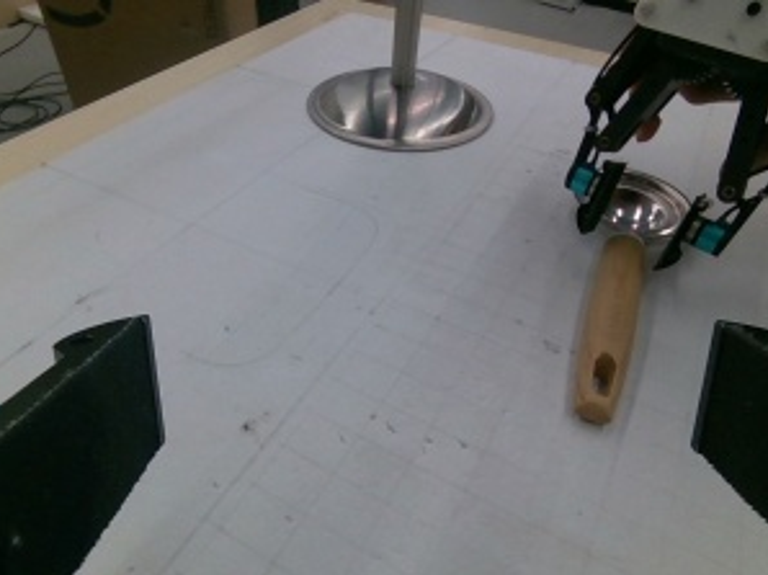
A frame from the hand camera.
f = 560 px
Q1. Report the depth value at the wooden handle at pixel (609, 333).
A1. 25.5 cm

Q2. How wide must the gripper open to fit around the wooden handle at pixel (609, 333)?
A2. 2.0 cm

